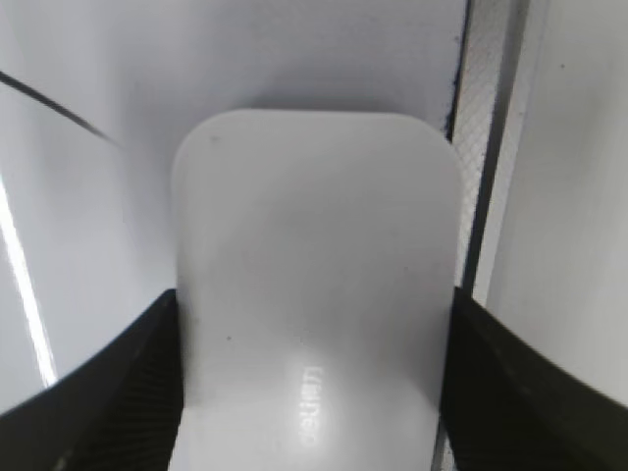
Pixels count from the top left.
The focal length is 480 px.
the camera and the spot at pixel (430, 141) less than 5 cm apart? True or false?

False

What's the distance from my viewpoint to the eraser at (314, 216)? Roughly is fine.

10 cm

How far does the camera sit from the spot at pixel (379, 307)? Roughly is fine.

10 cm

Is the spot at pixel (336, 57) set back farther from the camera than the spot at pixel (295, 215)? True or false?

True

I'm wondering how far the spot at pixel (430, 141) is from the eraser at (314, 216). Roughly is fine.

3 cm

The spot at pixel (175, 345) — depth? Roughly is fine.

10 cm

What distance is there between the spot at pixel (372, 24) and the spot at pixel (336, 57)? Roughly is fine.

1 cm

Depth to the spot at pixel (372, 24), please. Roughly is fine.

12 cm

